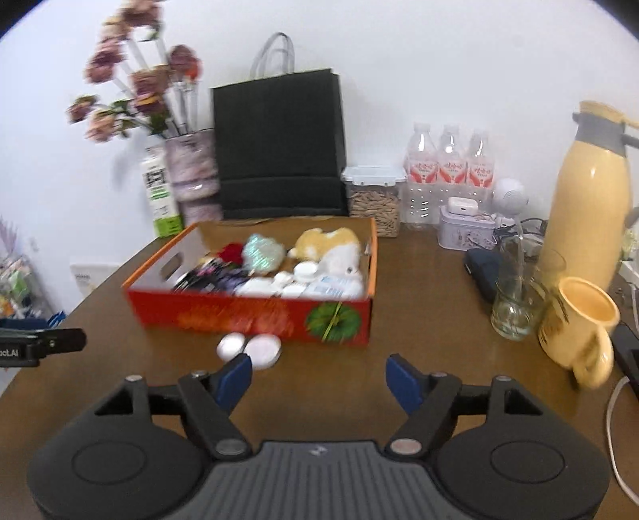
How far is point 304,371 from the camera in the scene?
0.299 meters

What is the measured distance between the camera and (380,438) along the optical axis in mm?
223

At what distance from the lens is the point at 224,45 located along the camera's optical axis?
527 millimetres

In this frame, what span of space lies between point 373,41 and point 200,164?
1.447ft

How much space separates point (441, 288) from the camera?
0.415 meters

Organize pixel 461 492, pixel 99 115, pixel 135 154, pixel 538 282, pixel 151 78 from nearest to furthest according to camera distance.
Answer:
pixel 461 492 → pixel 538 282 → pixel 151 78 → pixel 99 115 → pixel 135 154

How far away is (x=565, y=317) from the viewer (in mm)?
246

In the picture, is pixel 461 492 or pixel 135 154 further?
pixel 135 154

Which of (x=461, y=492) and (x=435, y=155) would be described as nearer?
(x=461, y=492)

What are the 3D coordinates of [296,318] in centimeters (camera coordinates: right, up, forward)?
(-2.5, -6.2, 31.3)

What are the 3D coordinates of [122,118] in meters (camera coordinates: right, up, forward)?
(-0.429, 0.323, 0.496)

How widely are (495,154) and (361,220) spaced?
346 millimetres

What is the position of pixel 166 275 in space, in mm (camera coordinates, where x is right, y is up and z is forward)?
(-249, -21, 439)

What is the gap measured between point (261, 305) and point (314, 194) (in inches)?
12.02

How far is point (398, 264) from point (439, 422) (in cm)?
43.7

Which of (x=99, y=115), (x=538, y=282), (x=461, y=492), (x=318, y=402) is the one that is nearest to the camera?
(x=461, y=492)

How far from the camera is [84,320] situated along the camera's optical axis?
40.1cm

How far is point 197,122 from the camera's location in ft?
2.069

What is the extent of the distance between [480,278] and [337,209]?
0.942 ft

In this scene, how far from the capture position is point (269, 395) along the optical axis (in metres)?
0.274

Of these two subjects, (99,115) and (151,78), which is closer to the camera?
(151,78)

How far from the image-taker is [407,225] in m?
0.607

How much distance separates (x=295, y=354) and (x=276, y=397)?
0.060 metres
